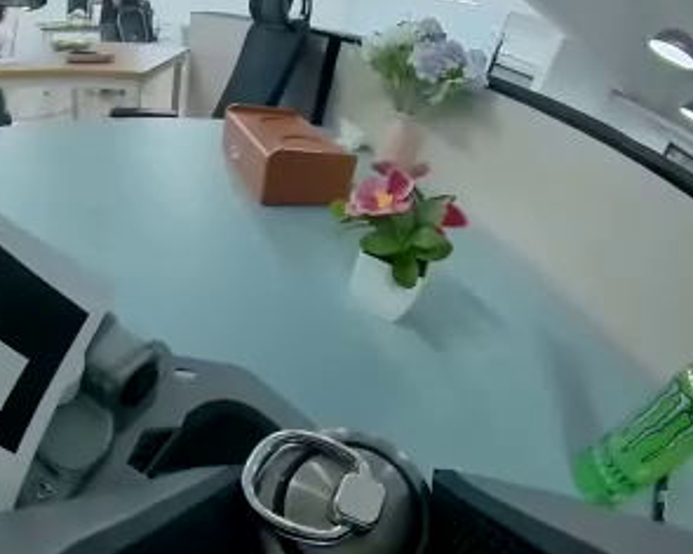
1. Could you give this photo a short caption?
Robot gripper at an office desk
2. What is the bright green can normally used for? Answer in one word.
Drinking
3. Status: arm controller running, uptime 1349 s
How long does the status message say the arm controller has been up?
The arm controller has been up for 1349 s.
4. I need to know: is the steel lid located at (332, 508) over 20 centimetres from the camera?
no
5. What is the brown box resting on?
The brown box is resting on the pale blue-green tabletop.
